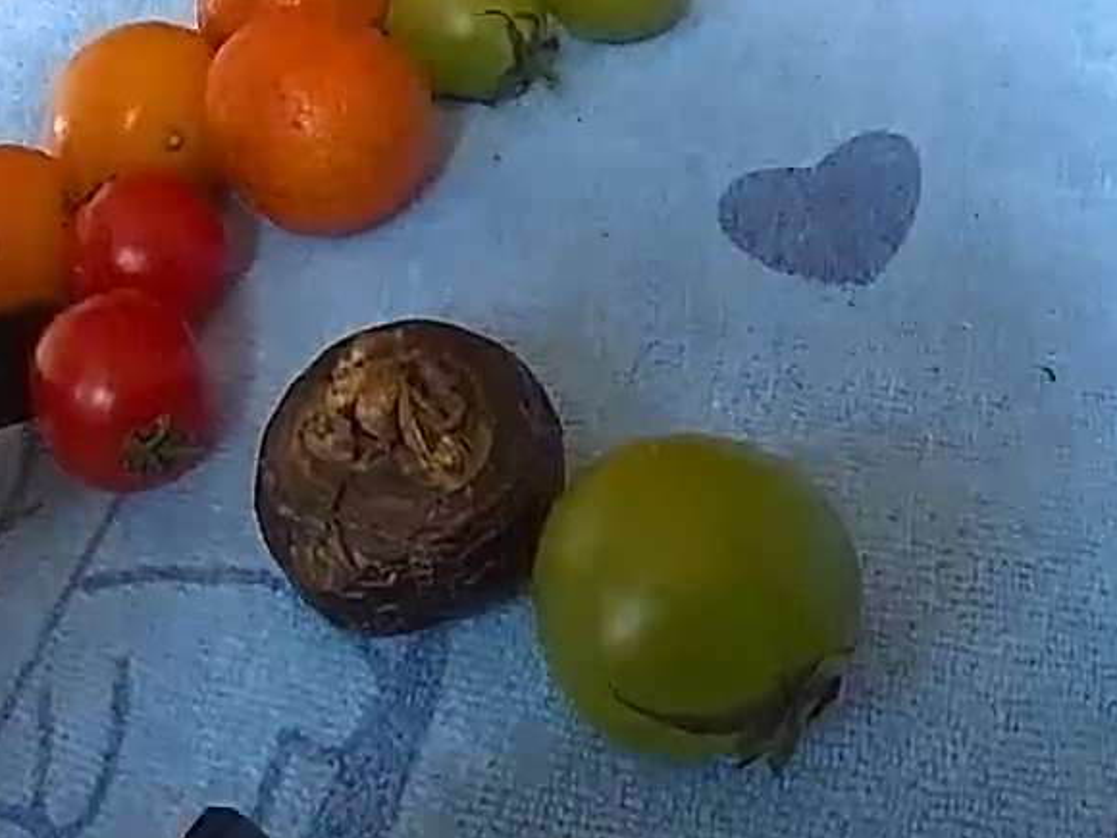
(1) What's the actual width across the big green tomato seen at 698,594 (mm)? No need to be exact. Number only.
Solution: 34
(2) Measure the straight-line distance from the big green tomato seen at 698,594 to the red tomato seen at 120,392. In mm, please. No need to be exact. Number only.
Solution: 87
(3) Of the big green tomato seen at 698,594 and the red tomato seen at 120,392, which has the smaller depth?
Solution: big green tomato
